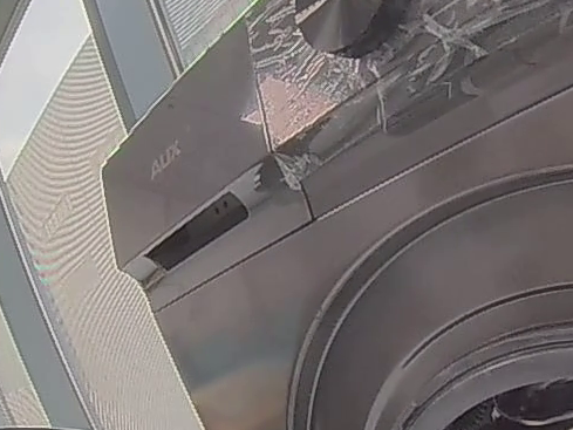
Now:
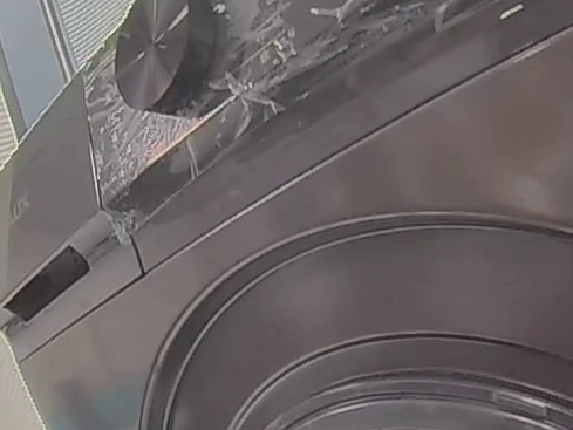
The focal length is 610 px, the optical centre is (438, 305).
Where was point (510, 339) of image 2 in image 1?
out of view
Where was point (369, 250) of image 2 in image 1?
[572, 196]
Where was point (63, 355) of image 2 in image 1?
[210, 302]
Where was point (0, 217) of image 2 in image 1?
[144, 165]
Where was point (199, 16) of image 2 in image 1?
out of view
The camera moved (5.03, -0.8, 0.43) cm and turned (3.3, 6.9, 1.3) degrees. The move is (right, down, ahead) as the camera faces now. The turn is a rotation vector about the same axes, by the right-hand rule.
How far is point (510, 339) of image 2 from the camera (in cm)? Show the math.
Same point in image 1: out of view, so can't triangulate
Depth ≈ 23.1 cm
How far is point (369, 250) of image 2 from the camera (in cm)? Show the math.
Same point in image 1: (572, 196)
Lens distortion: small
With the camera's turn undone = (572, 196) rotated by (-3.3, -6.9, -1.3) degrees = (494, 232)
Disparity in x = 494 − 369 = 125 px
Pixels from centre = 494 − 438 = 56 px
Depth = (focal length × move right − pixels from centre × move ahead) ÷ disparity = (610 × 5.03 − 56 × 0.43) ÷ 125 = (3068.3 − 24.08) ÷ 125 = 3044.22 ÷ 125 = 24.4 cm
